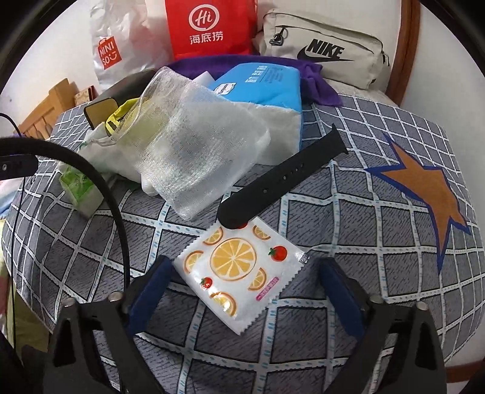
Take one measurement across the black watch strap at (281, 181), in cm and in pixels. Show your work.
Physical size ≈ 2.1 cm
Edges: (272, 168), (289, 191)
Size in the image = √((289 − 272)² + (191 − 168)²) = 29 px
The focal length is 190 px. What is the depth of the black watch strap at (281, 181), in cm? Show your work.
Depth = focal length × physical size ÷ size in the image = 190 × 2.1 ÷ 29 = 13.8 cm
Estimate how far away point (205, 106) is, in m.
0.120
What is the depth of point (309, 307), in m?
0.088
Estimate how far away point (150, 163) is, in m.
0.128
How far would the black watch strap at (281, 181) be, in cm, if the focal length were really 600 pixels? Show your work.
Depth = focal length × physical size ÷ size in the image = 600 × 2.1 ÷ 29 = 43.4 cm
